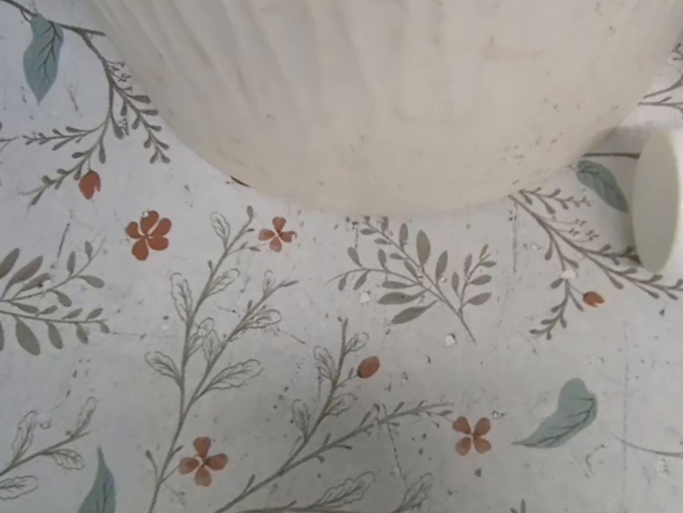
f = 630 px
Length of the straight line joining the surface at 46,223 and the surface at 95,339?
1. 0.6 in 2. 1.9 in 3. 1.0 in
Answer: 2
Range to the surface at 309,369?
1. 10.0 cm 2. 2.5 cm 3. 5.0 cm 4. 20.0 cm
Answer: 4
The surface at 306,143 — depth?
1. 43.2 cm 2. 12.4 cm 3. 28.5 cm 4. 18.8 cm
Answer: 4
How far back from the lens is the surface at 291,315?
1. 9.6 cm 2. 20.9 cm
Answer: 2
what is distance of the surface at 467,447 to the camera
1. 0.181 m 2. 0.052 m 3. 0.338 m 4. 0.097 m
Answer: 1
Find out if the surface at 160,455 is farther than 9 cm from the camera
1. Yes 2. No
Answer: 1
